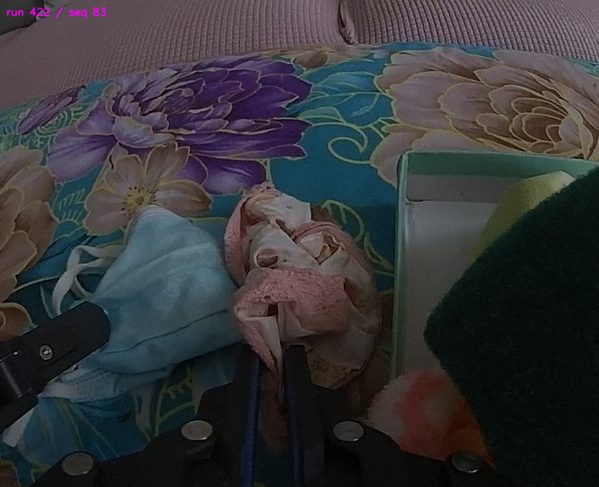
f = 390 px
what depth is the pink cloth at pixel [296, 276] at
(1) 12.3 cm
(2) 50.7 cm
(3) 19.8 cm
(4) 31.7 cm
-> 1
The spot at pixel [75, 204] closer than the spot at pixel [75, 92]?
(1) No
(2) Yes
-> 2
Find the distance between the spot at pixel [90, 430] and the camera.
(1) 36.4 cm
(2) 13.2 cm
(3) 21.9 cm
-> 2
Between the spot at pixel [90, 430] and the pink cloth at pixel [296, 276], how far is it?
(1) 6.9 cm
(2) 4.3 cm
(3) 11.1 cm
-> 3
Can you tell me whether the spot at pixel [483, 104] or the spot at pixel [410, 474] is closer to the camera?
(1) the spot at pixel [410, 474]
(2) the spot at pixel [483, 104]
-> 1
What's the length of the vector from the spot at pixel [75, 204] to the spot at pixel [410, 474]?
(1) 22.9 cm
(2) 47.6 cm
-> 1
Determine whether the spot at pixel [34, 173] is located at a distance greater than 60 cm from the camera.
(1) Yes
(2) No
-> 2
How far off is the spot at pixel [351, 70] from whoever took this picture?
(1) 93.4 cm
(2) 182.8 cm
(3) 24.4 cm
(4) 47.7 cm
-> 3
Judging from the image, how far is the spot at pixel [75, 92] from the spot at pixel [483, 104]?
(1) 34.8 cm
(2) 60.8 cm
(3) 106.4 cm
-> 1
